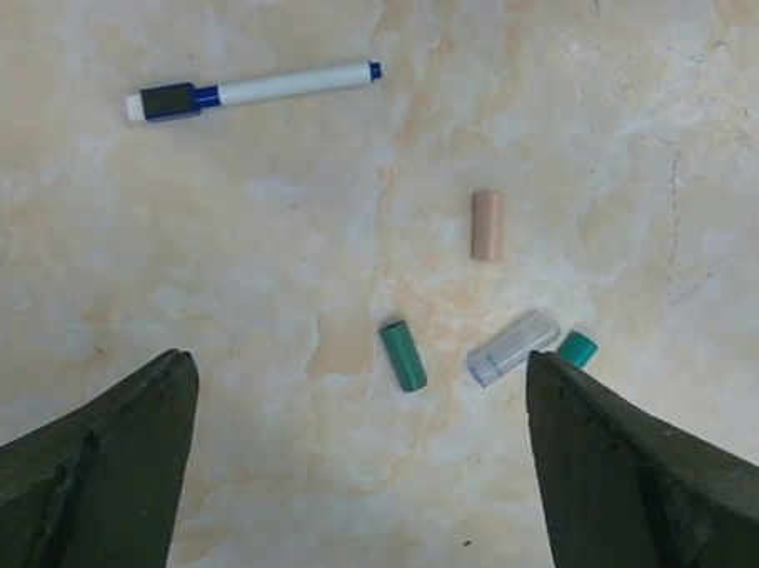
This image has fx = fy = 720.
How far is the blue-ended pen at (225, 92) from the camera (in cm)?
31.1
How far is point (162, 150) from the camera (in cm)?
32.1
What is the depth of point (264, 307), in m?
0.325
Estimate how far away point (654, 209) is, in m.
0.323
